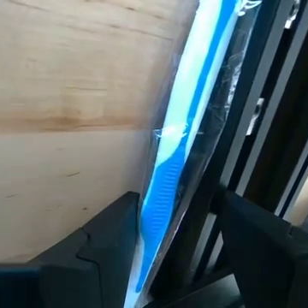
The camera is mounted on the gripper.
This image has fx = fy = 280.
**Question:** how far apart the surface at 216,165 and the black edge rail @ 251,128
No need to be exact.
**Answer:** Approximately 2 cm

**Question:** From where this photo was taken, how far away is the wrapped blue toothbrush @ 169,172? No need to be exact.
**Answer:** Approximately 9 cm

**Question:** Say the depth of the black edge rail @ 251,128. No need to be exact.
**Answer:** Approximately 10 cm

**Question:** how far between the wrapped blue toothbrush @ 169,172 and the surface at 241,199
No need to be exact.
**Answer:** Approximately 3 cm

